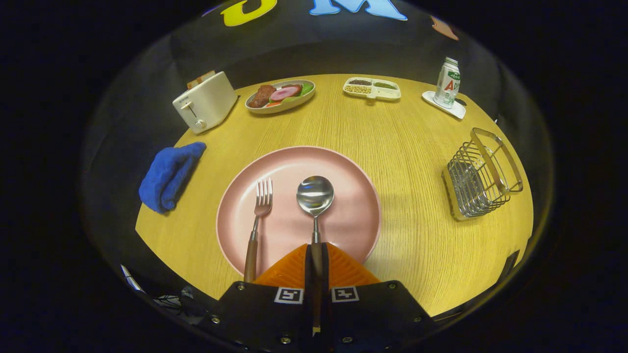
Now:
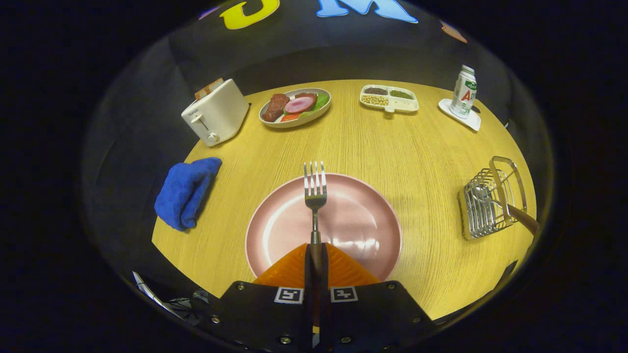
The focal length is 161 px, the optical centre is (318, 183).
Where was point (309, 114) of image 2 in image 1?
[292, 100]
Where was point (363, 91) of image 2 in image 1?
[347, 82]
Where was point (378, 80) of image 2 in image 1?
[363, 74]
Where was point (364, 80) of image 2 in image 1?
[349, 74]
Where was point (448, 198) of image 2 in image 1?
[432, 176]
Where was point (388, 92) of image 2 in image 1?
[372, 83]
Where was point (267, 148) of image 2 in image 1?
[250, 132]
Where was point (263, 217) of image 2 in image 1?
[237, 191]
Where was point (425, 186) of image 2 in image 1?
[406, 163]
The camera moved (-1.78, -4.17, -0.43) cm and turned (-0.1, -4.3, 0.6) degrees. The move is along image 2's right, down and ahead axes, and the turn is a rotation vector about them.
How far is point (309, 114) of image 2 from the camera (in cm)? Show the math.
In image 1: (292, 100)
Lens distortion: too large to triangulate
Depth by eye ≈ 32.4 cm
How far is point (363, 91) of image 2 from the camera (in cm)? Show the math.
In image 1: (347, 82)
Lens distortion: too large to triangulate
Depth by eye ≈ 38.1 cm
